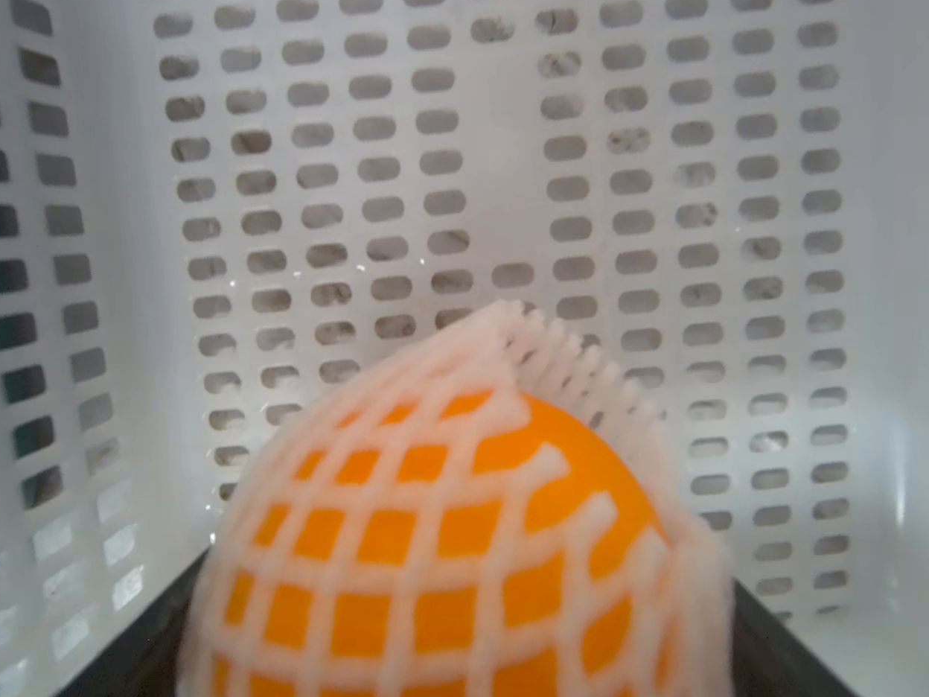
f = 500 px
Q1. I need the distance from the fingertips to the white basket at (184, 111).
A1. My estimate: 119 mm.

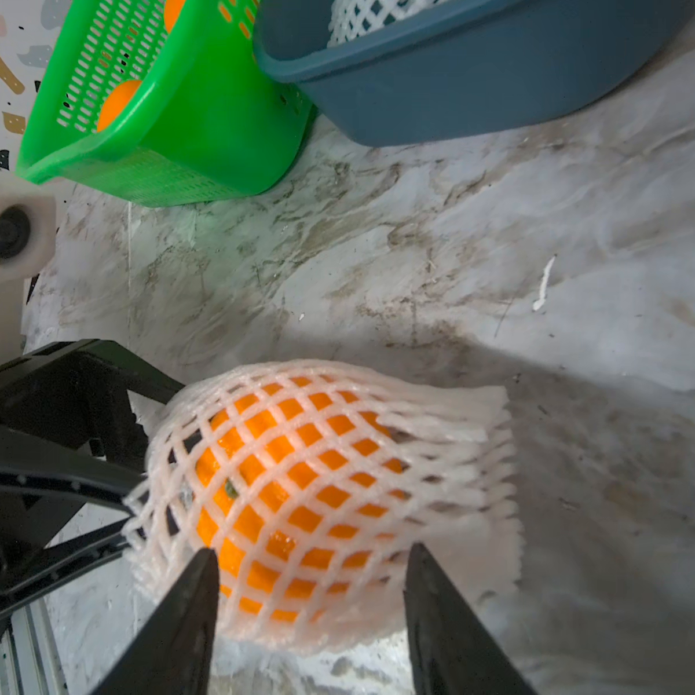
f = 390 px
Q2. I need the distance from the fingertips to the green basket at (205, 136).
A2. My estimate: 189 mm.

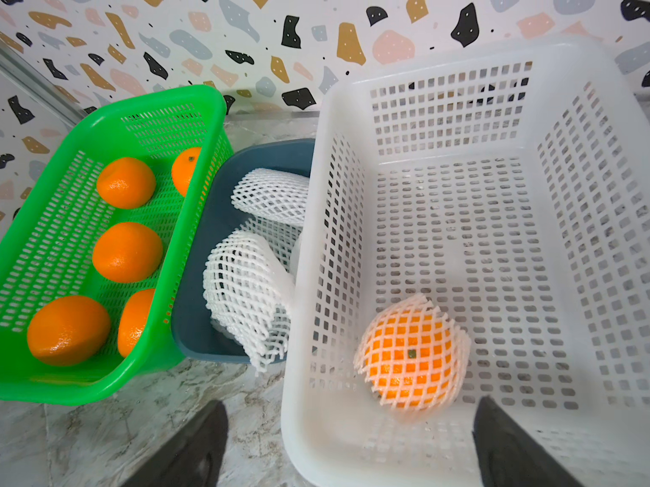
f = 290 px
Q3. I need the distance from the fingertips to the blue bin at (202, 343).
A3. My estimate: 257 mm.

